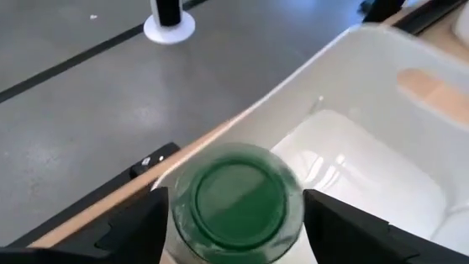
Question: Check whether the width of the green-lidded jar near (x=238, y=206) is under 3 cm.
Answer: No

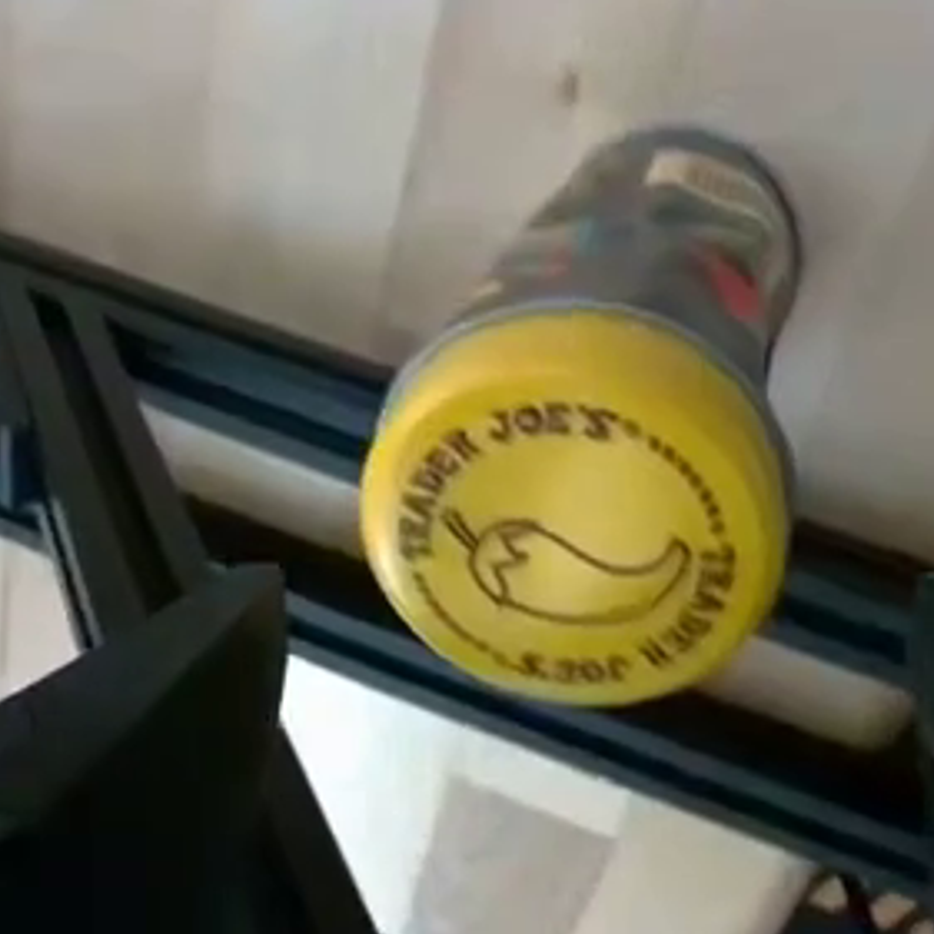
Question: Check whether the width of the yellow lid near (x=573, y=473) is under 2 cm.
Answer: No

